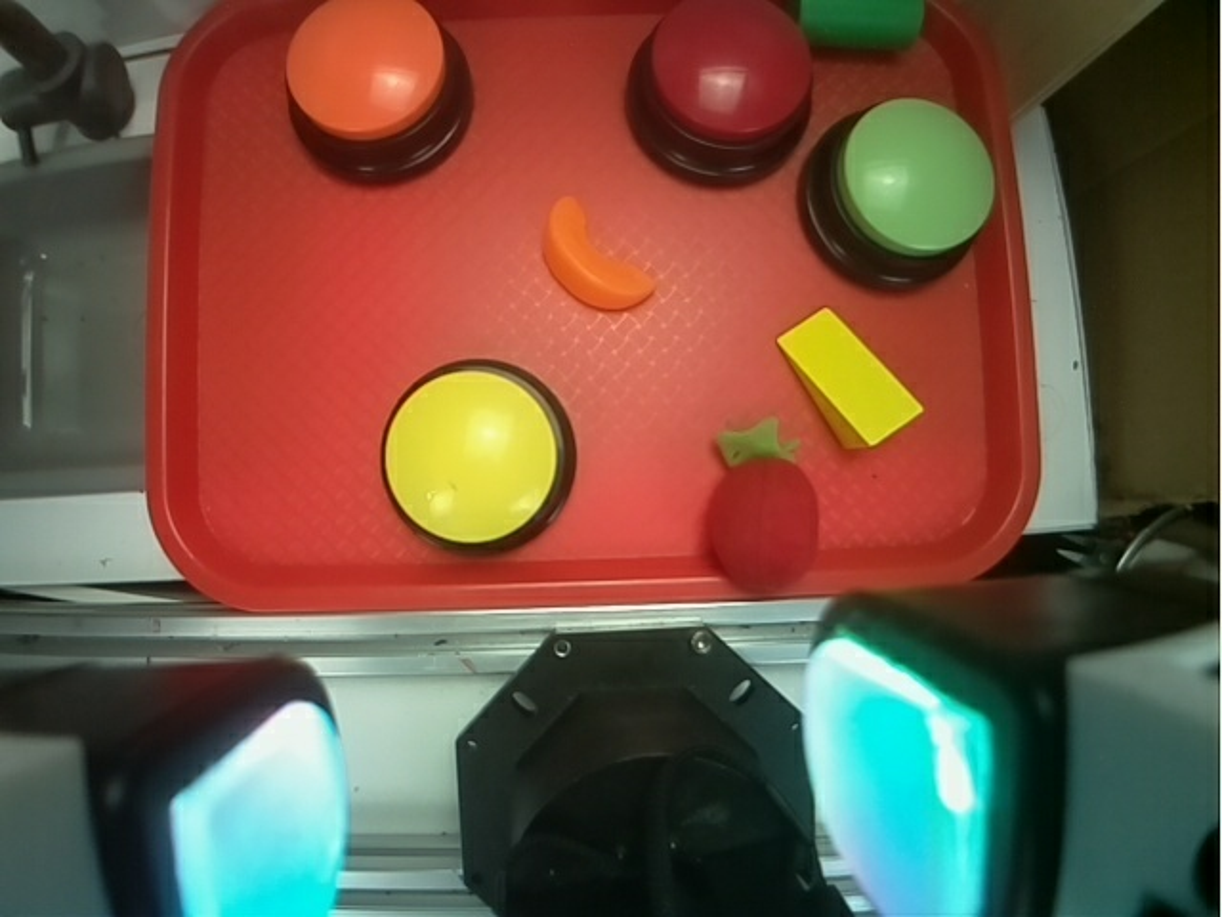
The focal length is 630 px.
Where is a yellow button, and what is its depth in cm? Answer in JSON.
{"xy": [474, 457], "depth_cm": 25.1}
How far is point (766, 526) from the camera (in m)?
0.255
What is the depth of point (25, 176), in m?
0.290
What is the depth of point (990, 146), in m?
0.288
